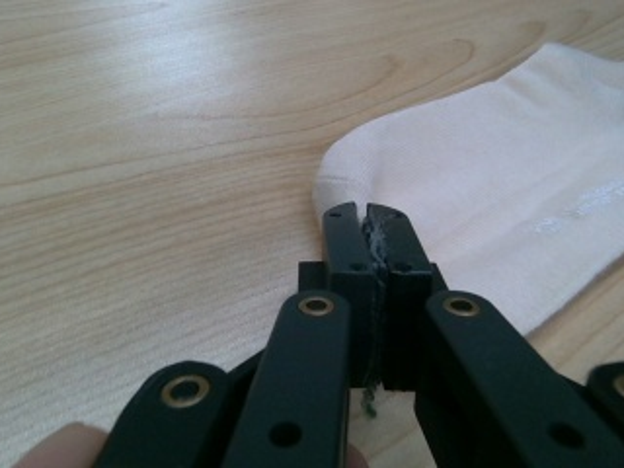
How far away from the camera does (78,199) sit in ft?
0.389

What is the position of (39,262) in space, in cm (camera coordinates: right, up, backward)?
(-6.9, -0.7, -10.8)

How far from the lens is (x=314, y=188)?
121 millimetres

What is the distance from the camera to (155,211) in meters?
0.120

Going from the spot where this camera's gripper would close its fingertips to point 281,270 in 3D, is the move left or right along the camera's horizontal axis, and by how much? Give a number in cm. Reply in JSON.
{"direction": "left", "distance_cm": 2.0}

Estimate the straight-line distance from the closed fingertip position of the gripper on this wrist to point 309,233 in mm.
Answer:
17

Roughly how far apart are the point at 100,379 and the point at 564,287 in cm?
12.0

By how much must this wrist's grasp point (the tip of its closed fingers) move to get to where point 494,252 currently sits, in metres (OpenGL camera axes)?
(0.039, 0.002, -0.003)

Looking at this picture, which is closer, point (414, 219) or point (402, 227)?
point (402, 227)

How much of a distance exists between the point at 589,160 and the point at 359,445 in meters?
0.131

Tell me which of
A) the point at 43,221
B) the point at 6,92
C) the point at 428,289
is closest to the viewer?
the point at 428,289

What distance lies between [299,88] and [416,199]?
6.3cm

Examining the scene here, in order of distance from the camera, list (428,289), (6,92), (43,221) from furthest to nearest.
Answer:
1. (6,92)
2. (43,221)
3. (428,289)

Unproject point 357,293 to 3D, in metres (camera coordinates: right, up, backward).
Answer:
(0.009, -0.011, -0.078)

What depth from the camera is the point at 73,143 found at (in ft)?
0.420

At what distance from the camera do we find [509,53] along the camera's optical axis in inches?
7.36

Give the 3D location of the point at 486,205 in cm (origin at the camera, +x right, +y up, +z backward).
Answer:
(5.4, 0.9, -13.0)

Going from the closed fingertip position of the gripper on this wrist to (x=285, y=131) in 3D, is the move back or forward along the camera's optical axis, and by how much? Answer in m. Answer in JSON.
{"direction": "forward", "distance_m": 0.030}

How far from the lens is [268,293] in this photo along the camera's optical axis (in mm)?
113

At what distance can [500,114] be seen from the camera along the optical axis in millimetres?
156

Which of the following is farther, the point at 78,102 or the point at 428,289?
the point at 78,102

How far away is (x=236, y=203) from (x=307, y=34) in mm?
88

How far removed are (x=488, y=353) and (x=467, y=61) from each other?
0.155 metres

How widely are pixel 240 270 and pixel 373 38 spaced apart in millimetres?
120

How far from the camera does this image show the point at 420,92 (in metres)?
0.164

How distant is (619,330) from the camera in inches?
4.83
